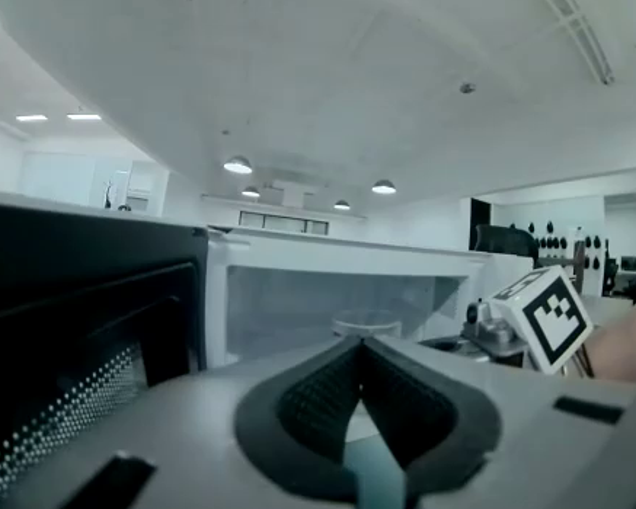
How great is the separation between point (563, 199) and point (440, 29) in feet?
14.141

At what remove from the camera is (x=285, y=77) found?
2.986m

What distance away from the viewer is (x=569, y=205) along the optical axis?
262.1cm

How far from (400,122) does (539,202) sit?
3739 mm

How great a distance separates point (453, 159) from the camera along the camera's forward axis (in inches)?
144.46

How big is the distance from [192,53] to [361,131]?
344.9 centimetres

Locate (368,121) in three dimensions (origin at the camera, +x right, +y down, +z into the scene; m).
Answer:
(0.941, -2.678, 3.826)

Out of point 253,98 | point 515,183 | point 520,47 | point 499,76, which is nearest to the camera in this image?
point 520,47

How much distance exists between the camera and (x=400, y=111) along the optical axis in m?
3.286

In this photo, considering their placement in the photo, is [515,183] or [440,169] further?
[440,169]

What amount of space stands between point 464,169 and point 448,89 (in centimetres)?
163.6

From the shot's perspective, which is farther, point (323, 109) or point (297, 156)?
point (297, 156)

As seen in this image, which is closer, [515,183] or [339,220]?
[515,183]

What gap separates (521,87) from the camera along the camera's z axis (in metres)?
1.794

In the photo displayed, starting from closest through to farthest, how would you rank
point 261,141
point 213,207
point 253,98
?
point 253,98 < point 261,141 < point 213,207

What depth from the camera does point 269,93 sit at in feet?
11.156

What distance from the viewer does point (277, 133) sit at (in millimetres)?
4664

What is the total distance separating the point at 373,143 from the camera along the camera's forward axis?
4.534 m

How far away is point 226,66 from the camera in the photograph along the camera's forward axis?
107.45 inches

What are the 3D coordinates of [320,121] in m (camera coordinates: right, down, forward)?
(-0.029, -2.745, 4.082)

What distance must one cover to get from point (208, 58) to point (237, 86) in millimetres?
739

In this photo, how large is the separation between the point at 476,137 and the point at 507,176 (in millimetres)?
1038

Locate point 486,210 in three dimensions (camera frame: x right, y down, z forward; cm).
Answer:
(422.2, -105.7, 441.2)
